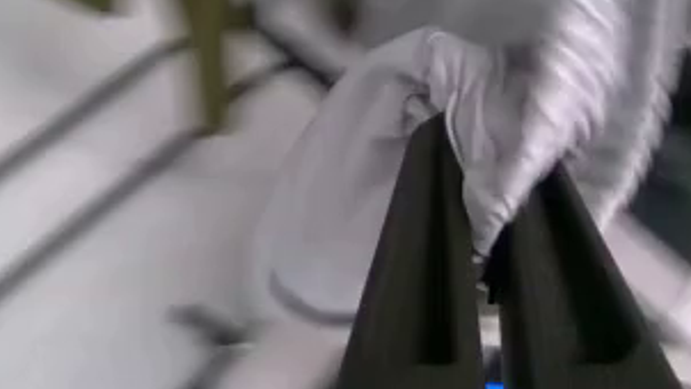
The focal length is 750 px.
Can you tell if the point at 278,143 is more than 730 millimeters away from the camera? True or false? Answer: true
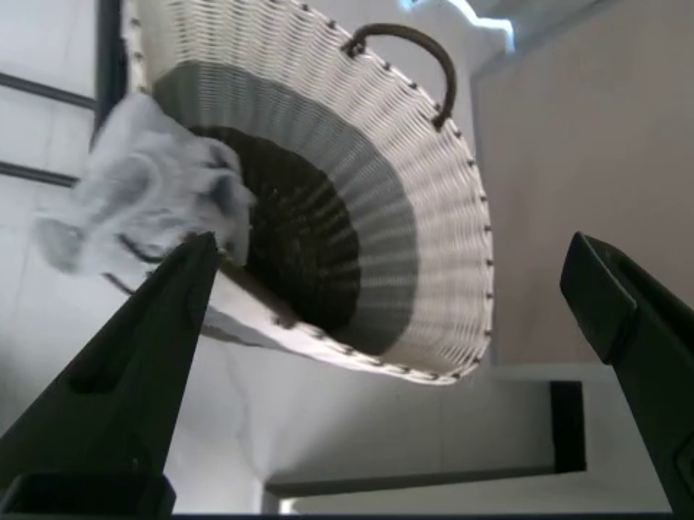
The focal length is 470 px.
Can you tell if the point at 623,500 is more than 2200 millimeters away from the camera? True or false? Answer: false
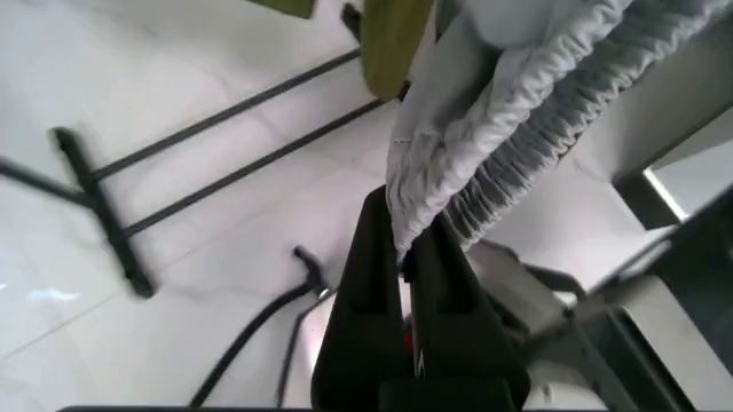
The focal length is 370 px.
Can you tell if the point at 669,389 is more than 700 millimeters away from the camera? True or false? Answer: false
